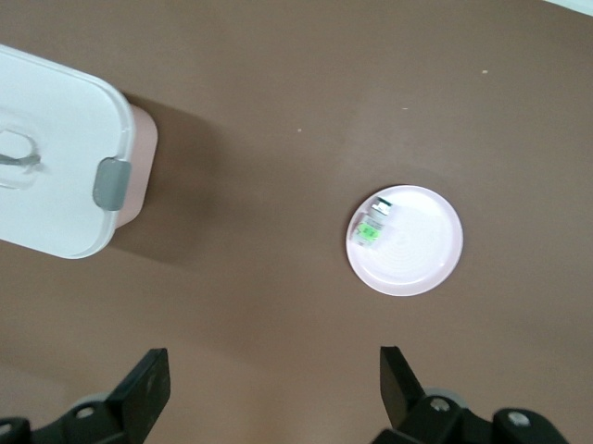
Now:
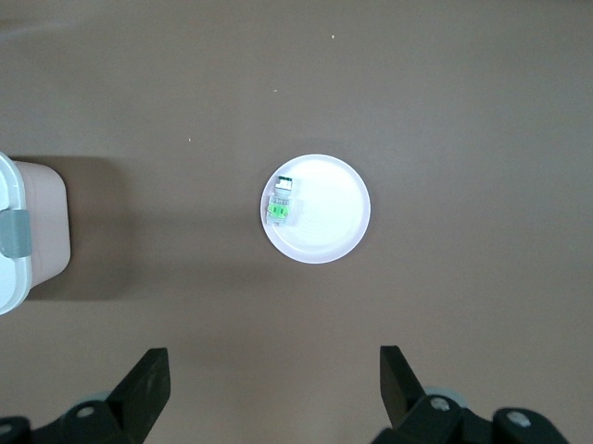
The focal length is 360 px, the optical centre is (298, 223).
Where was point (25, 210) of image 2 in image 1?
[129, 163]
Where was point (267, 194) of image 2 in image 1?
[360, 211]
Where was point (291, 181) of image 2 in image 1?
[390, 207]
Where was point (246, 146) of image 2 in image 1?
[354, 155]
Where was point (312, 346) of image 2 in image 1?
[350, 368]
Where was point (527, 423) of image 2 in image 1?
on the gripper
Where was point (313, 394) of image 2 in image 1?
[335, 412]
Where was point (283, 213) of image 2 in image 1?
[372, 236]
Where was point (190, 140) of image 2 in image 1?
[300, 130]
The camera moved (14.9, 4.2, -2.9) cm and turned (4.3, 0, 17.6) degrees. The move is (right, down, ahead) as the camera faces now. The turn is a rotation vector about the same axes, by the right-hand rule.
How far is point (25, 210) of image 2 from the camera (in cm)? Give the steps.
Same point in image 1: (129, 163)
Lens distortion: small
With the camera's turn undone = (129, 163) rotated by (-4.3, 0, -17.6) degrees = (124, 244)
Parallax in x = 124 - 25 = 99 px
Pixels from centre = 124 - 298 = -174 px
Depth = (focal length * move right - pixels from centre * move ahead) / parallax = (360 * 14.9 - (-174) * (-2.9)) / 99 = (5364 - 504.6) / 99 = 4859.4 / 99 = 49.1 cm
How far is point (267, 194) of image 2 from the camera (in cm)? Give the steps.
Same point in image 1: (360, 211)
Lens distortion: small
With the camera's turn undone = (360, 211) rotated by (-4.3, 0, -17.6) degrees = (357, 219)
Parallax in x = 357 - 267 = 90 px
Pixels from centre = 357 - 298 = 59 px
Depth = (focal length * move right - pixels from centre * move ahead) / parallax = (360 * 14.9 - 59 * (-2.9)) / 90 = (5364 - (-171.1)) / 90 = 5535.1 / 90 = 61.5 cm
